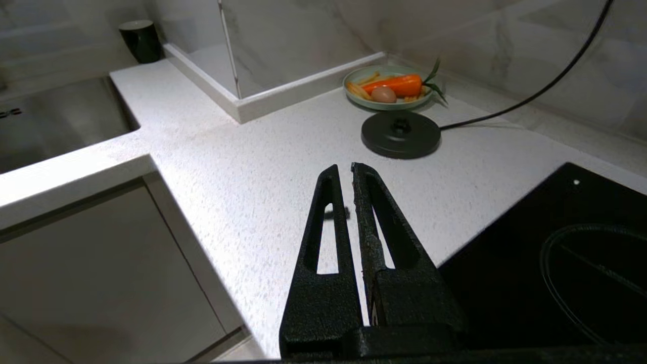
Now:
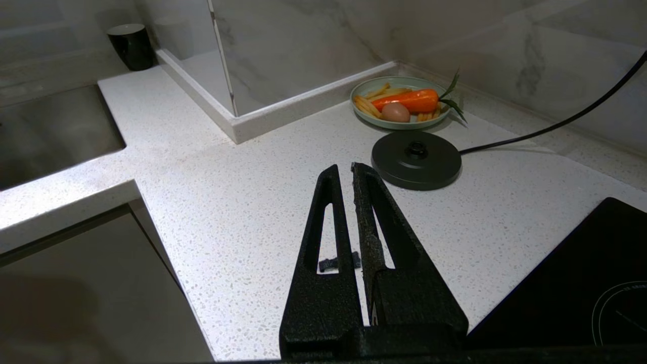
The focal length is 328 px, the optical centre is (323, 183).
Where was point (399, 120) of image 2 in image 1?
[386, 101]
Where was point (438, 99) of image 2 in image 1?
[422, 83]
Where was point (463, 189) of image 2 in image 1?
[442, 158]
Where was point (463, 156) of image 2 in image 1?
[443, 132]
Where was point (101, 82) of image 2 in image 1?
[113, 73]
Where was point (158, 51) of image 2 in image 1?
[166, 45]
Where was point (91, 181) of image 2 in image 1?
[111, 155]
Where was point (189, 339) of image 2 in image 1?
[194, 314]
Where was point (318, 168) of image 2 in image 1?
[314, 144]
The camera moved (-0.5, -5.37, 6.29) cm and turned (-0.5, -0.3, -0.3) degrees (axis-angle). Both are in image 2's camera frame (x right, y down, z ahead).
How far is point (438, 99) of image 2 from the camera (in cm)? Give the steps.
Match in image 1: (422, 83)
Lens distortion: small
Corrected for the turn = (422, 83) rotated by (0.5, 0.3, 0.3) degrees = (425, 80)
Disparity in y = 80 - 99 = -19 px
Pixels from centre = 80 - 183 = -103 px
Depth = (focal length × move down - pixels from centre × move ahead) / disparity = (328 × (-5.37) - (-103) × 6.29) / (-19) = (-1761.36 - (-647.87)) / (-19) = -1113.49 / (-19) = 58.6 cm
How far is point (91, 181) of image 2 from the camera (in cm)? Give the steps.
Match in image 1: (111, 155)
Lens distortion: small
Corrected for the turn = (111, 155) rotated by (0.5, 0.3, 0.3) degrees = (113, 151)
Disparity in y = 151 - 181 = -30 px
Pixels from centre = 151 - 183 = -32 px
Depth = (focal length × move down - pixels from centre × move ahead) / disparity = (328 × (-5.37) - (-32) × 6.29) / (-30) = (-1761.36 - (-201.28)) / (-30) = -1560.08 / (-30) = 52.0 cm
